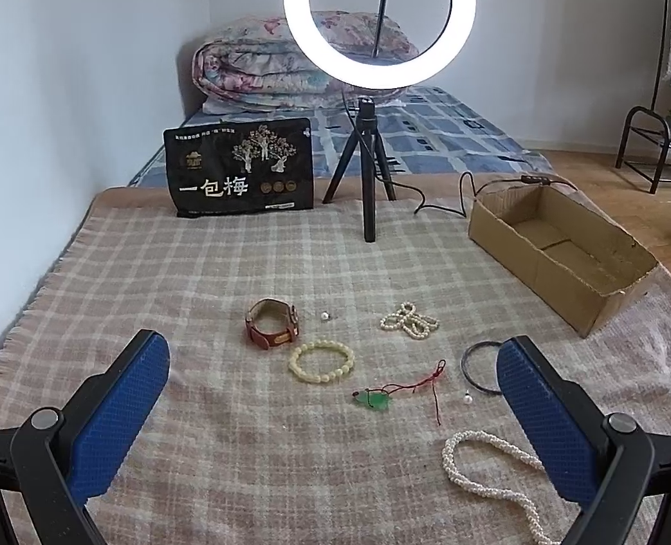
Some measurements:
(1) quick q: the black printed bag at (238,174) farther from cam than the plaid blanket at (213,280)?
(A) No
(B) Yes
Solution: (B) Yes
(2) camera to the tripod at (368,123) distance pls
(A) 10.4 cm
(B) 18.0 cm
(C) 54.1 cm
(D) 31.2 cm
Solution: (C) 54.1 cm
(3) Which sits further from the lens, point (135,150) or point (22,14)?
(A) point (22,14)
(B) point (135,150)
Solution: (B) point (135,150)
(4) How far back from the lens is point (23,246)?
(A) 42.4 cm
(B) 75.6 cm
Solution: (A) 42.4 cm
